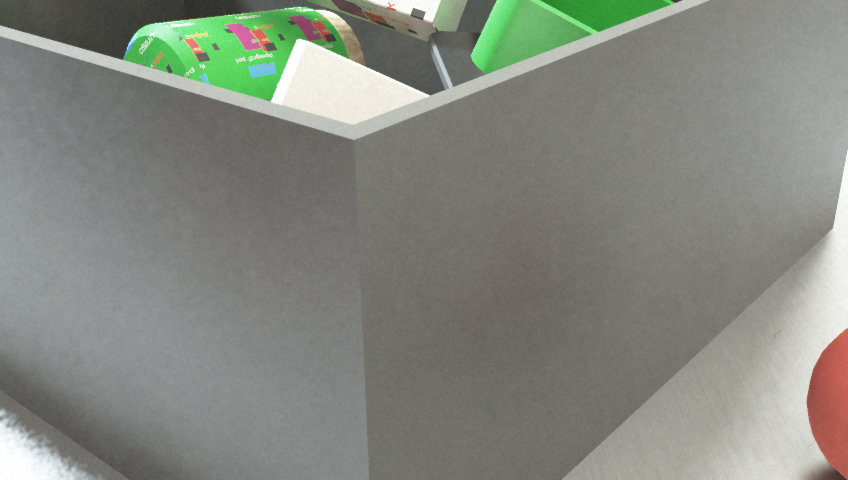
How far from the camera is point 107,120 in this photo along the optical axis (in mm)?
307

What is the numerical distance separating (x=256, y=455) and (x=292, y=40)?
37.3 cm

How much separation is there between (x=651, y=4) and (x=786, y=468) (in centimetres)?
28.1

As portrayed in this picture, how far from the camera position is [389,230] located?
25.8 cm

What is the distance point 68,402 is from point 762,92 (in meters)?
0.322

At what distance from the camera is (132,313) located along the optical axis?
0.340 m

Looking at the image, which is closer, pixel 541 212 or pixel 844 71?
pixel 541 212

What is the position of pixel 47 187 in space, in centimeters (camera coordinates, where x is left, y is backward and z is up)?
(13.2, -34.8, 1.8)

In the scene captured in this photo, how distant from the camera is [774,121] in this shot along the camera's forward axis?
1.507 ft

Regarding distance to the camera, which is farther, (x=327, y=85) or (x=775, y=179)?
(x=775, y=179)

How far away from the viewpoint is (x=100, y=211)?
33.0cm

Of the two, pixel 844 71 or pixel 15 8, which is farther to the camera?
pixel 15 8

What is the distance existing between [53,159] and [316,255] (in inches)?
5.02

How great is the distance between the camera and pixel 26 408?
432 millimetres

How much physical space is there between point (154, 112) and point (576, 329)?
0.166 meters

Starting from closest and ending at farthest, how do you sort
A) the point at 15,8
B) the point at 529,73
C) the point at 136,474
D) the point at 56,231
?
the point at 529,73
the point at 56,231
the point at 136,474
the point at 15,8

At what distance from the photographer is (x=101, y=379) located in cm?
37.3

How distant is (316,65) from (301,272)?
119mm

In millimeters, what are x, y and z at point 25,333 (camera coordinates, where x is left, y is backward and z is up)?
(162, -404, -38)

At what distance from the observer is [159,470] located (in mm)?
368

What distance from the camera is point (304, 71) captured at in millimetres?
364

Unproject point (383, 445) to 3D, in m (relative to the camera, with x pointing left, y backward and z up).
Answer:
(0.012, -0.283, -0.059)

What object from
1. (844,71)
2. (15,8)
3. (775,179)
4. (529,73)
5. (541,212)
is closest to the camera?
(529,73)
